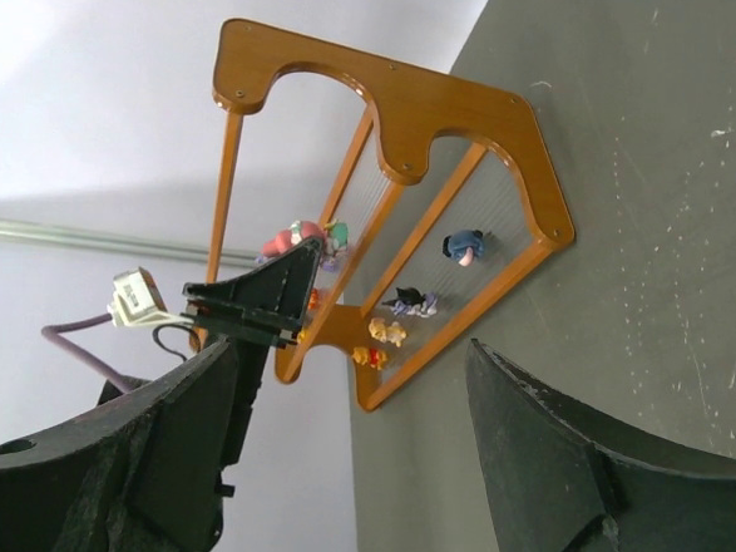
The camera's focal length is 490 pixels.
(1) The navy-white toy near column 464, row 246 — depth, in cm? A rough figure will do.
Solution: 52 cm
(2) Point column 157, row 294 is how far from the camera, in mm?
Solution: 419 mm
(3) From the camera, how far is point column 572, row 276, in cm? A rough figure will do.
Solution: 42 cm
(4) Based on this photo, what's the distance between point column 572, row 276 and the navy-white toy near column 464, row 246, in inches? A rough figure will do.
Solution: 5 in
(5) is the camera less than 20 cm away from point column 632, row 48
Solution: no
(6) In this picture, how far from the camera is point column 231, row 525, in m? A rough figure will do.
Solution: 0.81 m
